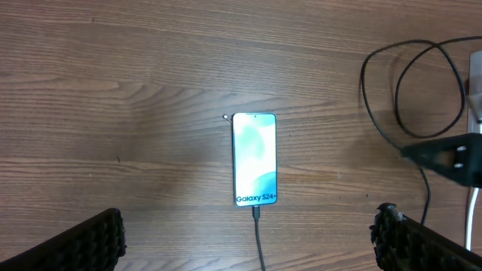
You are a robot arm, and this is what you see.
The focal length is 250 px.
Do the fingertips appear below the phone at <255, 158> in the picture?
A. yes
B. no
A
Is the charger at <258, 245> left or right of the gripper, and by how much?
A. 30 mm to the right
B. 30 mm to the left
A
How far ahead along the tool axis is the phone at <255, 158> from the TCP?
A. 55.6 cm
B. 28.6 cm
B
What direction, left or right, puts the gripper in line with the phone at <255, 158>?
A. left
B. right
B
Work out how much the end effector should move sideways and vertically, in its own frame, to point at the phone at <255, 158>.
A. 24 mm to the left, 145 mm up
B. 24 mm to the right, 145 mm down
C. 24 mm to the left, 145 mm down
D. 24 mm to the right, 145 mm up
B
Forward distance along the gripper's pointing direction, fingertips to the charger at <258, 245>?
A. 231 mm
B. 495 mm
A
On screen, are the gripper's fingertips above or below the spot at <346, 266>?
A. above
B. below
A
